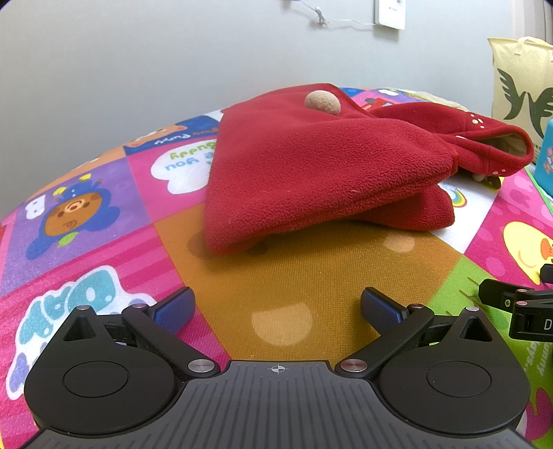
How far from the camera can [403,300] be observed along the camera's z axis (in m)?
0.150

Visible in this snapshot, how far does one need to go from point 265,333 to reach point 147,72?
0.931 metres

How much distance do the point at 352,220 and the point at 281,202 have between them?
0.089 metres

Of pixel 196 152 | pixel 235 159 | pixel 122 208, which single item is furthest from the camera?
pixel 196 152

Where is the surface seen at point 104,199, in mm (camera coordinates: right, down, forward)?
(-205, -33, 250)

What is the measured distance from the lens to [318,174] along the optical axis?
158 millimetres

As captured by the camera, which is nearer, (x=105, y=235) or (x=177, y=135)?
(x=105, y=235)

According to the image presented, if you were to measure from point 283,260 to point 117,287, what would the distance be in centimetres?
12.4

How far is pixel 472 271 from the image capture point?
164mm

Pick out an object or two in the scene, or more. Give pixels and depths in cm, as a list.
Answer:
- round tan pompom [322, 101]: 28.8 cm
- red fleece garment [311, 165]: 16.3 cm
- plain grey wall [139, 69]: 67.0 cm

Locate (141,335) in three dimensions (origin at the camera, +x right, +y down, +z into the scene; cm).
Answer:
(-4.5, 3.5, 7.0)

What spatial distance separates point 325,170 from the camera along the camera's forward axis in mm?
158

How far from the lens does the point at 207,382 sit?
54mm

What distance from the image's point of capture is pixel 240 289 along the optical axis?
16.0 cm

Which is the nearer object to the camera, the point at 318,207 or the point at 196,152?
the point at 318,207

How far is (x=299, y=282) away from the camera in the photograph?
6.51 inches

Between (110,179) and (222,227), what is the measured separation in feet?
0.802

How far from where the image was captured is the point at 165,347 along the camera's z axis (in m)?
0.066
